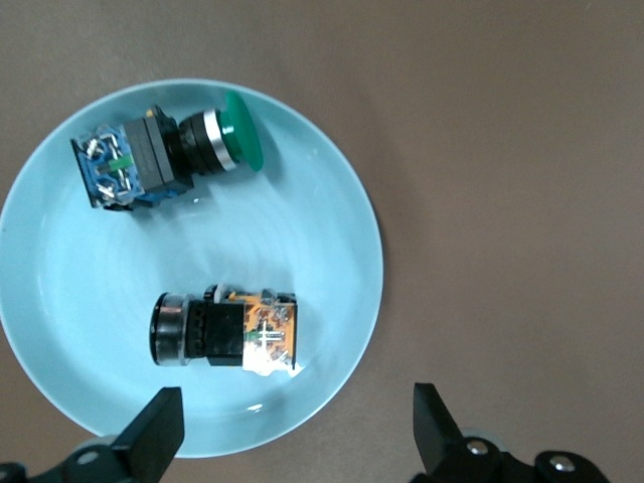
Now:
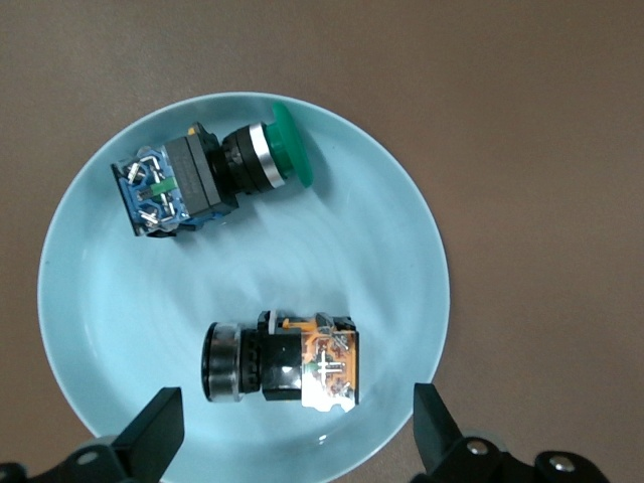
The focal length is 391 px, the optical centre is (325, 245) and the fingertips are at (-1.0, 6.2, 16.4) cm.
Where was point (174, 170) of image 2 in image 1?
[131, 148]
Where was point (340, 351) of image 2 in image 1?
[280, 321]
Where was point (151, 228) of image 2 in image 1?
[107, 202]
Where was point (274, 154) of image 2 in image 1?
[225, 139]
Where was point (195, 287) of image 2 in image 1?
[150, 260]
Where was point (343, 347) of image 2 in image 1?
[283, 318]
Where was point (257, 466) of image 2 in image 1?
[202, 429]
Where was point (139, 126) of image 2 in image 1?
[100, 105]
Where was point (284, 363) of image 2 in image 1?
[227, 331]
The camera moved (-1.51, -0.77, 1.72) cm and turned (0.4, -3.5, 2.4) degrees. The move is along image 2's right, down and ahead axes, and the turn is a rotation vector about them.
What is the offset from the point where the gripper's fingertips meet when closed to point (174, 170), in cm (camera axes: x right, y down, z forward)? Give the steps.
In image 1: (131, 148)
Lens distortion: small, but the shift is too small to rely on once the turn is undone
Depth ≈ 16.0 cm
Right of the camera = (x - centre x) * depth / focal length = (174 - 325) * 16.0 / 391 = -6.2 cm
Down from the camera = (y - centre y) * depth / focal length = (170 - 245) * 16.0 / 391 = -3.1 cm
Offset = (right, down, depth) - fingertips = (-6.2, -3.1, 16.0) - (-1.0, 6.2, 16.4) = (-5.2, -9.3, -0.4) cm
If I closed now, would that point be between the fingertips? no
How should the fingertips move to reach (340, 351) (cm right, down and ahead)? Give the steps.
In image 1: (280, 321)
Lens distortion: small
Corrected for the turn = (280, 321) rotated by (-0.4, 3.5, -2.4) degrees = (307, 325)
Parallax in x = 307 - 340 = -33 px
Pixels from centre = 307 - 325 = -18 px
Depth = (focal length * move right - pixels from centre * move ahead) / parallax = (391 * (-1.51) - (-18) * 1.72) / (-33) = (-590.41 - (-30.96)) / (-33) = -559.45 / (-33) = 17.0 cm
Right of the camera = (x - centre x) * depth / focal length = (340 - 325) * 17.0 / 391 = 0.7 cm
Down from the camera = (y - centre y) * depth / focal length = (351 - 245) * 17.0 / 391 = 4.6 cm
Offset = (right, down, depth) - fingertips = (0.7, 4.6, 17.0) - (-1.0, 6.2, 16.4) = (1.7, -1.6, 0.6) cm
If I closed now, would that point be between the fingertips? maybe
